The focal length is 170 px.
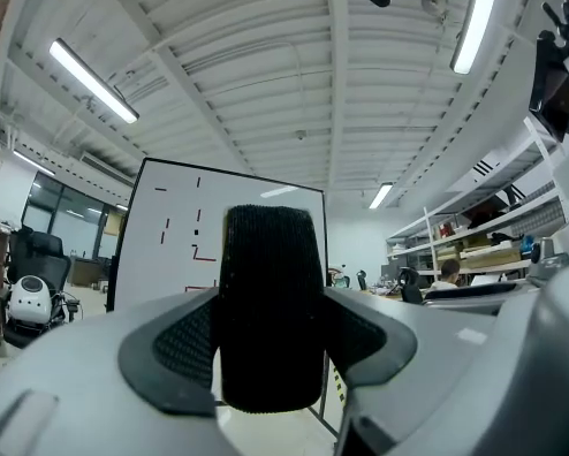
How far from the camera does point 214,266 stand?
2.818ft

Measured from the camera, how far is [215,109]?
1742mm

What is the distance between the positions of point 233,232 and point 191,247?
863 millimetres

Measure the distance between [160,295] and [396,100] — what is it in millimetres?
2784

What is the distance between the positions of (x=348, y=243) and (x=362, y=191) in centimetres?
144.6

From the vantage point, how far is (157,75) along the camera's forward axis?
1.117 metres

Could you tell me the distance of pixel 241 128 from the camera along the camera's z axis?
209.1 centimetres

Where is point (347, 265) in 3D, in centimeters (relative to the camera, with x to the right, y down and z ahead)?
(155.1, 94.1, 422.5)

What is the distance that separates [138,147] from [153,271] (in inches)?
114.49

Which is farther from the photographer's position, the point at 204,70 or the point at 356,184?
the point at 356,184

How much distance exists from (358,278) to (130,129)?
199.71 inches

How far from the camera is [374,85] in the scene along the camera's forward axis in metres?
1.399

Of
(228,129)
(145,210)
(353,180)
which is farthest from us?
(353,180)

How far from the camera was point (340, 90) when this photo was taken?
135.3 centimetres

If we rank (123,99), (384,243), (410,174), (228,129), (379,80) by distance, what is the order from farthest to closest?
(384,243)
(410,174)
(228,129)
(379,80)
(123,99)

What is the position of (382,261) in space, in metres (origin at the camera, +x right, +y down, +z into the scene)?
(2.446, 0.882, 4.088)

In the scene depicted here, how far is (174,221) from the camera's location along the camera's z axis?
0.808m

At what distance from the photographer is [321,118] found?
193.5 centimetres

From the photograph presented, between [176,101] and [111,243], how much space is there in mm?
4404

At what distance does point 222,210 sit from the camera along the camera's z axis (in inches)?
36.57

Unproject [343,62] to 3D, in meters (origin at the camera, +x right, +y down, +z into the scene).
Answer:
(0.547, -1.382, 1.065)

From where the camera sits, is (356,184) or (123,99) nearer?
(123,99)

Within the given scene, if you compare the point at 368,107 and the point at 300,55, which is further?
the point at 368,107
